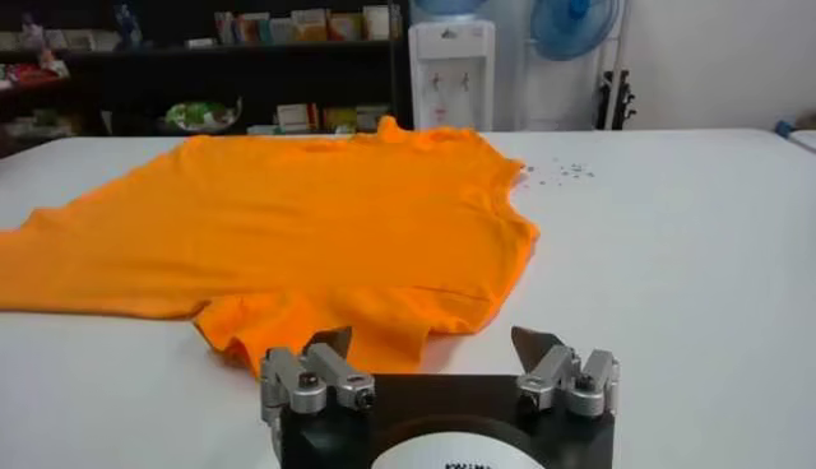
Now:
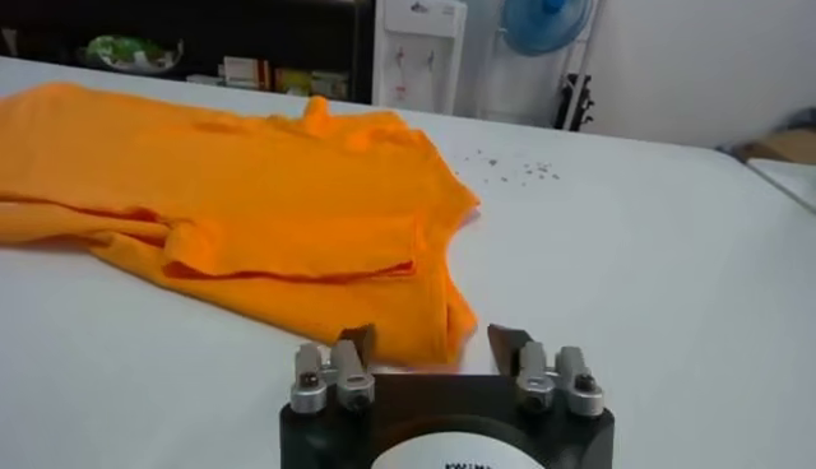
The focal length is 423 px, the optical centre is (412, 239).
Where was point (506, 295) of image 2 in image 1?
[550, 278]
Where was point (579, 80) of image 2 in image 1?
[615, 77]
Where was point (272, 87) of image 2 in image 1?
[321, 126]
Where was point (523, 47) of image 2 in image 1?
[554, 54]
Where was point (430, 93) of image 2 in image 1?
[468, 111]
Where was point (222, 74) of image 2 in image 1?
[276, 122]
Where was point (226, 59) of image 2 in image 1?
[279, 108]
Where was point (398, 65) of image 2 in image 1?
[435, 90]
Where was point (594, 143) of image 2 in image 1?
[631, 139]
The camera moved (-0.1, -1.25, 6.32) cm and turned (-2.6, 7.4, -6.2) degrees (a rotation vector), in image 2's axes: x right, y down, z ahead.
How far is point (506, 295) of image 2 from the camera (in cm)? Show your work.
Same point in image 1: (550, 278)
Lens distortion: small
With the camera's turn undone = (550, 278) rotated by (2.6, -7.4, 6.2) degrees = (488, 269)
Parallax in y = 269 - 295 = -26 px
Pixels from centre = 269 - 239 = 30 px
Depth = (focal length × move down - pixels from centre × move ahead) / parallax = (423 × (-1.25) - 30 × 6.32) / (-26) = (-528.75 - 189.6) / (-26) = -718.35 / (-26) = 27.6 cm
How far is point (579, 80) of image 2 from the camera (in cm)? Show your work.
Same point in image 1: (615, 77)
Lens distortion: small
With the camera's turn undone = (615, 77) rotated by (2.6, -7.4, 6.2) degrees = (571, 83)
Parallax in x = 571 - 579 = -8 px, too small to triangulate
Estimated depth ≈ 142.2 cm
